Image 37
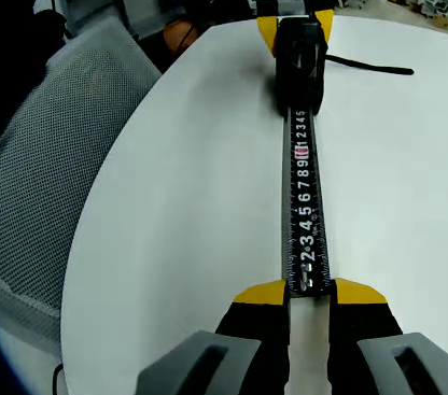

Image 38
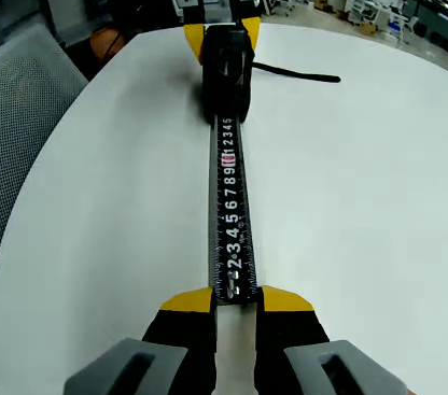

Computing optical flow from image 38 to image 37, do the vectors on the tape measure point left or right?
Right
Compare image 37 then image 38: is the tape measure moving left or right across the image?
Left
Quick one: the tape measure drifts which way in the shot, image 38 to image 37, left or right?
Right
